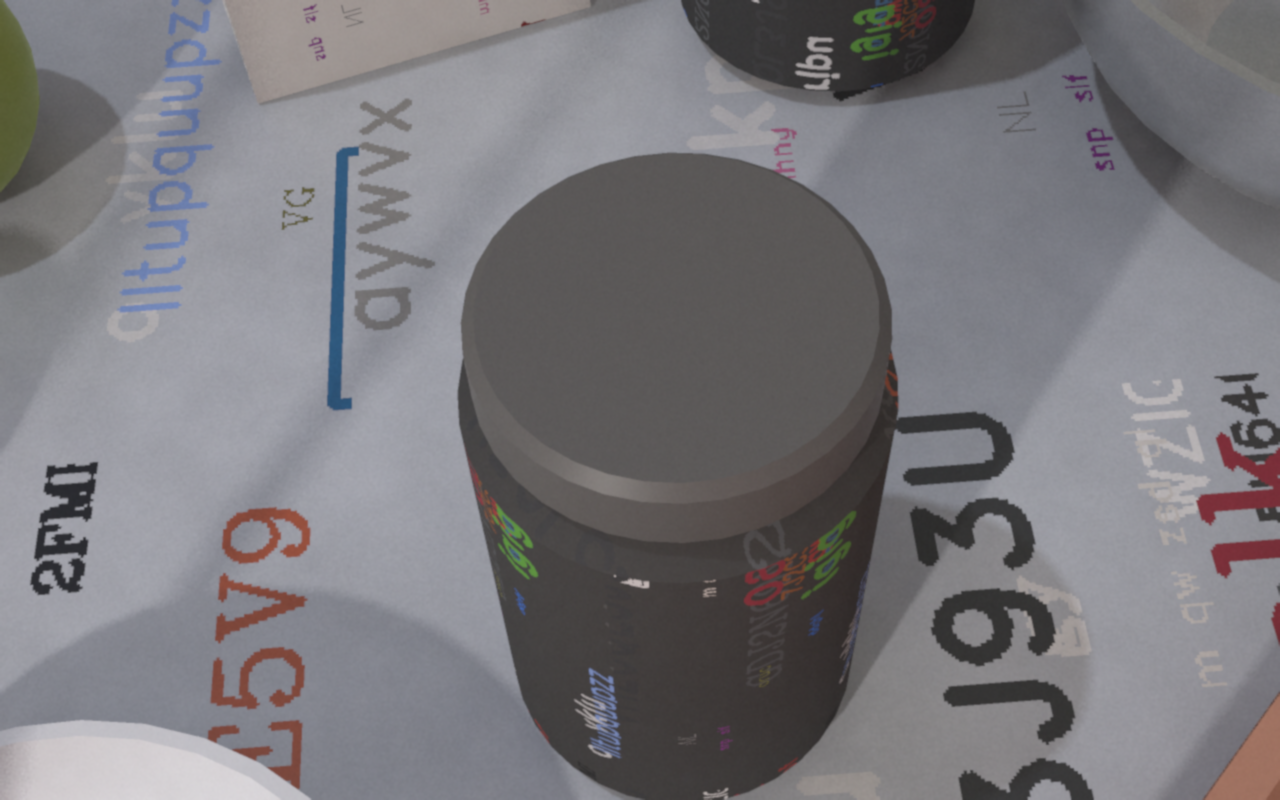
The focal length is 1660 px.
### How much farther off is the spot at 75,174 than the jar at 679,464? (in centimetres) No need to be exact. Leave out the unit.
19

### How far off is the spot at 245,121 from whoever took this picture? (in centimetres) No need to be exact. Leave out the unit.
42

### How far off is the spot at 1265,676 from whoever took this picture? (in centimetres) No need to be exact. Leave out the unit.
33

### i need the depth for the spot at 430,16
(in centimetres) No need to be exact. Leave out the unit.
42

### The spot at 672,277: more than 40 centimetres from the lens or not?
Nope.

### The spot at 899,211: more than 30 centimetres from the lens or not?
Yep.

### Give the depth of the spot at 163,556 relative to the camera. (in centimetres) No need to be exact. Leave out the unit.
35

